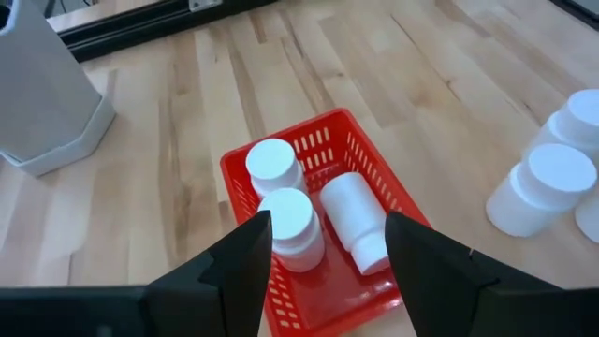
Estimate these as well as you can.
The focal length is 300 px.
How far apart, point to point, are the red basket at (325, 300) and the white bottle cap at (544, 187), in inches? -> 6.4
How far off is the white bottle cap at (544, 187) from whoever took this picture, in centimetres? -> 18.4
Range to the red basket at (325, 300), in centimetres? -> 22.7
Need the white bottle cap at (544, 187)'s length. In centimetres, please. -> 7.4
